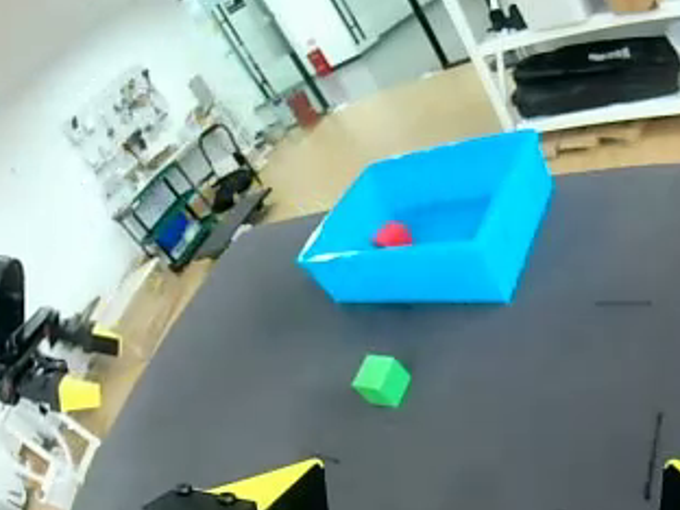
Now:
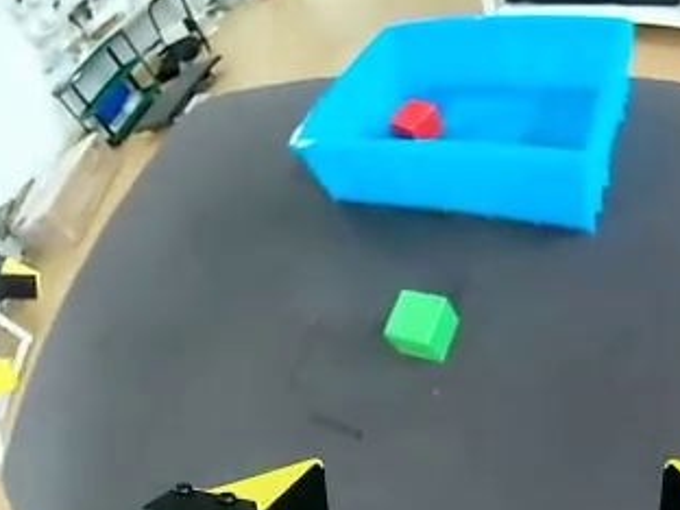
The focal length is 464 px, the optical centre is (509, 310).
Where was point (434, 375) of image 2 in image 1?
[400, 422]
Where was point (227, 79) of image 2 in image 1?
[279, 210]
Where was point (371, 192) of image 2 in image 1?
[358, 293]
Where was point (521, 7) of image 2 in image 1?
[537, 120]
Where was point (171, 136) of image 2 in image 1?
[219, 261]
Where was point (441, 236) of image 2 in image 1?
[406, 321]
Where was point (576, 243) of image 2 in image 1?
[498, 312]
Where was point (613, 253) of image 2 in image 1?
[525, 316]
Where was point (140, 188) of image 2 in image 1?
[196, 301]
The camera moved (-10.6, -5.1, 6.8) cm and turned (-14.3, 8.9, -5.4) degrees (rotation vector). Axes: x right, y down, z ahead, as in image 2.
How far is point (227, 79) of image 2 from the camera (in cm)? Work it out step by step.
Match in image 1: (279, 210)
Lens distortion: too large to triangulate
Depth: about 209.5 cm
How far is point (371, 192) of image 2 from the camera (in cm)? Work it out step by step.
Match in image 1: (358, 293)
Lens distortion: too large to triangulate
Depth: about 33.1 cm
